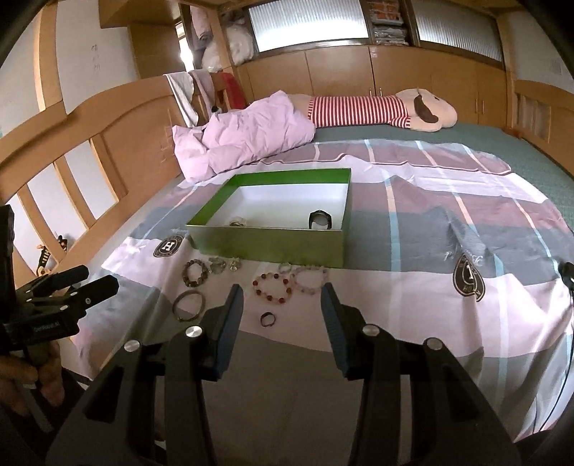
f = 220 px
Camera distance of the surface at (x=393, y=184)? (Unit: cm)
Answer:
45.8 cm.
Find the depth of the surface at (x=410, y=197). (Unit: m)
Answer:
The surface at (x=410, y=197) sits about 0.406 m away.
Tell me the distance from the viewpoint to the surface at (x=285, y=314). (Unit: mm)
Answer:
278 mm from the camera.
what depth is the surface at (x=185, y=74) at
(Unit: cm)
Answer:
That's 72.8 cm.
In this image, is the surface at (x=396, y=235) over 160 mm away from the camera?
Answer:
yes
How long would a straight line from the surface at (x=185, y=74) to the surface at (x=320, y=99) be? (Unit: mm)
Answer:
Around 697 mm.
